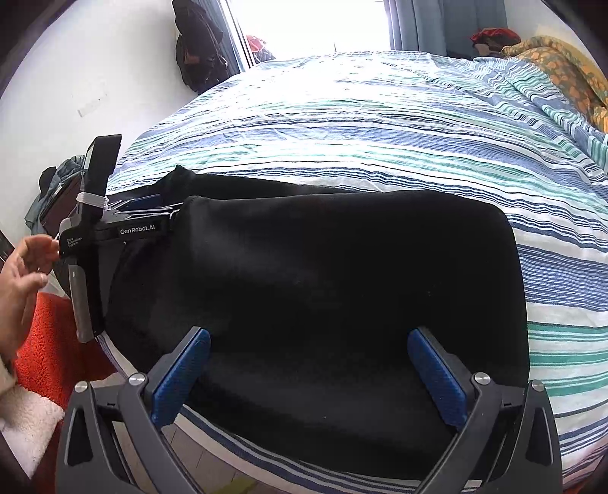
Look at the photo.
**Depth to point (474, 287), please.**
~0.108m.

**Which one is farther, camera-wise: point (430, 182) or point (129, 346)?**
Point (430, 182).

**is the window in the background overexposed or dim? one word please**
overexposed

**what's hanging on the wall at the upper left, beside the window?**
a dark bag or garment

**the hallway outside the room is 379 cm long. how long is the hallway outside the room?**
379 cm

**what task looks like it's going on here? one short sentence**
someone seems to be folding a dark piece of clothing on a bed using hand-held grippers.

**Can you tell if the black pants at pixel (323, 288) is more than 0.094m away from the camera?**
Yep.

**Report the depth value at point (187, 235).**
~0.166m.

